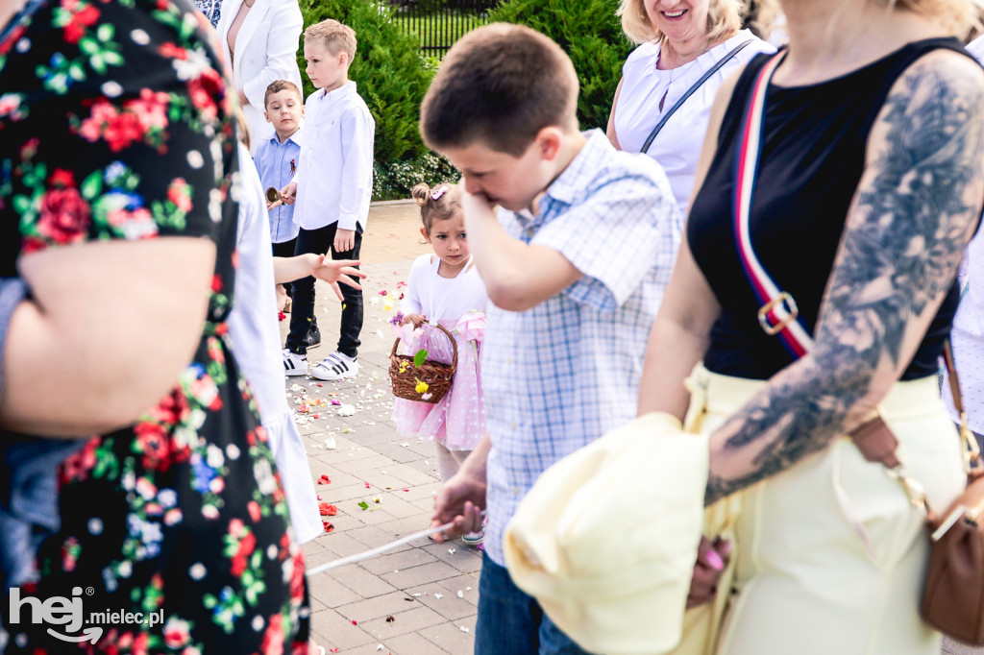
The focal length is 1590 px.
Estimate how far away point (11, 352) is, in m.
1.898
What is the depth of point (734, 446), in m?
2.165
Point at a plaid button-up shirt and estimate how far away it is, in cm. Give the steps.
Location: (577, 325)
Edges: (494, 561), (636, 157)
Size in the image = sqrt((636 - 494)^2 + (561 - 157)^2) = 428 px
Physical size ≈ 69.7 cm
Depth = focal length * physical size / size in the image = 1590 * 69.7 / 428 = 258.9 cm
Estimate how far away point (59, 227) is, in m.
1.919
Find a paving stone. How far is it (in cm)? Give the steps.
Location: (376, 607)
Edges: (338, 613), (414, 600)
Size in the image = sqrt((414 - 338)^2 + (613 - 600)^2) = 77 px
Physical size ≈ 18.4 cm
Depth = focal length * physical size / size in the image = 1590 * 18.4 / 77 = 379.9 cm
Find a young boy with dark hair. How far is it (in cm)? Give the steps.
Location: (543, 285)
Edges: (538, 649), (548, 39)
Size in the image = sqrt((548 - 538)^2 + (649 - 39)^2) = 610 px
Physical size ≈ 99.4 cm
Depth = focal length * physical size / size in the image = 1590 * 99.4 / 610 = 259.1 cm
